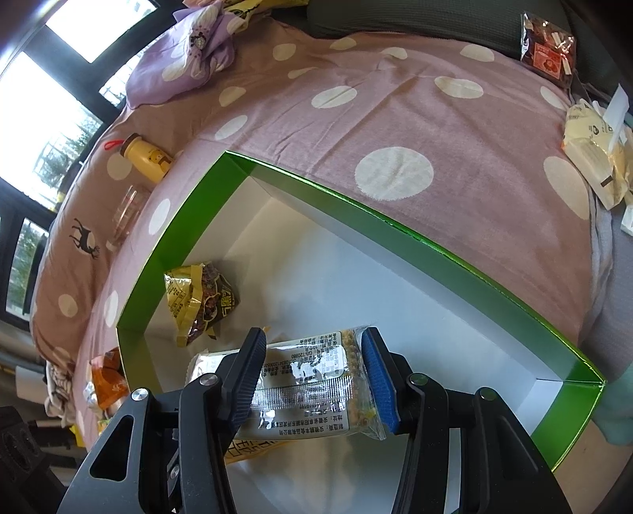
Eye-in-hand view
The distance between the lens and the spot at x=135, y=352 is 171 mm.
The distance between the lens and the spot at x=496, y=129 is 167 mm.
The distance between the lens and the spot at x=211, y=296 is 177 mm.
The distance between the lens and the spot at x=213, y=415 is 62 mm.
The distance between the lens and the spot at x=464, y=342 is 118 mm.
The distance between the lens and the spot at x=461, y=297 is 97 mm.
